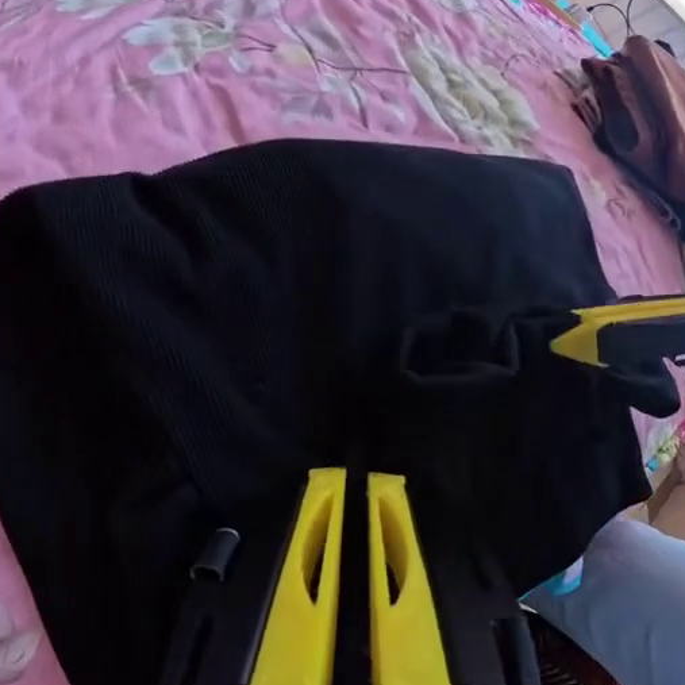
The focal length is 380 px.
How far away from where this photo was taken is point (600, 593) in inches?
13.30

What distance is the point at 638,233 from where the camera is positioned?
457 millimetres

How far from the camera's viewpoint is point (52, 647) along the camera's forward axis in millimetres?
110

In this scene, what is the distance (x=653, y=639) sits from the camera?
250mm

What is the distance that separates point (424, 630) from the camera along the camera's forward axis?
5.8cm

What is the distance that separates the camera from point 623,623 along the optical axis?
0.954 ft

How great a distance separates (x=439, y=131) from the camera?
1.116 feet

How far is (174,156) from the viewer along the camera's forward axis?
215mm
